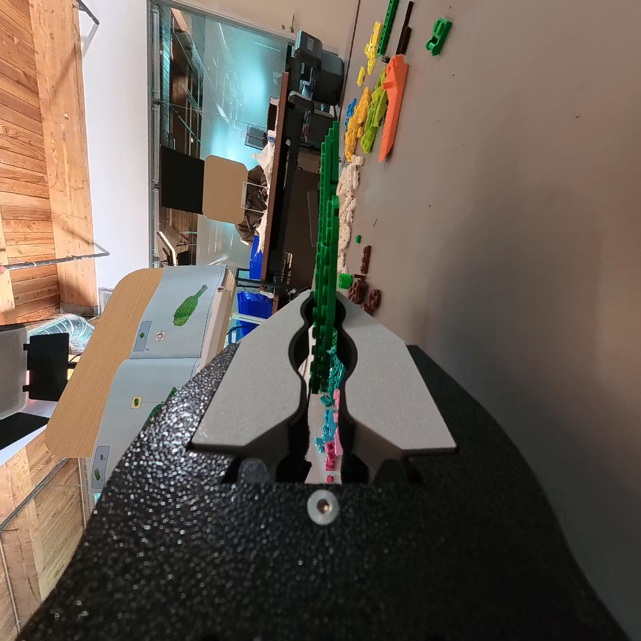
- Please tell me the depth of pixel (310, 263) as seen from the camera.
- about 62.5 centimetres
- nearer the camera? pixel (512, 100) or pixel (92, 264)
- pixel (512, 100)
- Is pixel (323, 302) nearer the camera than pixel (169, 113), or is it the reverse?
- pixel (323, 302)
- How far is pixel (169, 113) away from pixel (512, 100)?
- about 446.8 centimetres
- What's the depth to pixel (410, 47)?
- about 20.5 centimetres
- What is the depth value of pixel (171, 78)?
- about 319.1 centimetres
